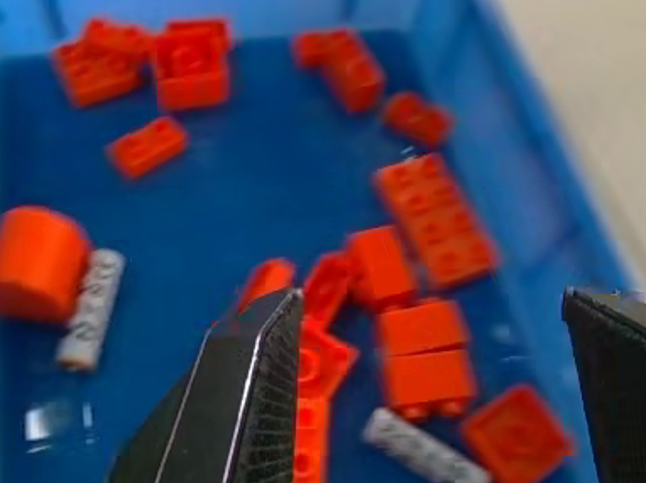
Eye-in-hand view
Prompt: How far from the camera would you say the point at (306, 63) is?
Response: 333 mm.

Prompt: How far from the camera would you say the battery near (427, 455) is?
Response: 234 mm.

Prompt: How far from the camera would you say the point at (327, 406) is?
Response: 242 mm.

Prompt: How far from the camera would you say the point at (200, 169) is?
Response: 298 mm.

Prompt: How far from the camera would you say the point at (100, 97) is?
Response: 307 mm.

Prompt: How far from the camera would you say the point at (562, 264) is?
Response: 246 mm.

